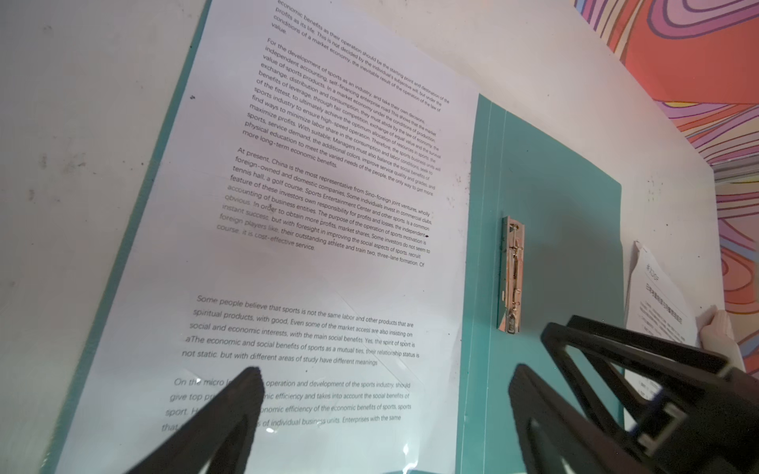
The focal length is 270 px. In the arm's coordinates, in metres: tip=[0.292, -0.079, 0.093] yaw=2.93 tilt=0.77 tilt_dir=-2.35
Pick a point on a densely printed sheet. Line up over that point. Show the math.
Densely printed sheet: pixel (327, 204)
Going straight down, the gripper lands at: (319, 341)
Error right in the picture ≈ 0.003 m
Error up in the picture ≈ 0.081 m
Picture right, in the arm's axes = (cos(yaw), sin(yaw)) = (cos(2.93), sin(2.93)) = (-0.978, 0.210)
Picture up, in the arm's axes = (-sin(yaw), cos(yaw)) = (-0.210, -0.978)
Move = error right × picture right + error up × picture up = 0.003 × (-0.978, 0.210) + 0.081 × (-0.210, -0.978) = (-0.020, -0.079) m
New position = tip + move = (0.292, -0.079) + (-0.020, -0.079) = (0.272, -0.158) m
Distance to move = √((-0.020)² + (-0.079)²) = 0.081 m
Lined up already (within 0.02 m)? 0.081 ≥ 0.02, so no
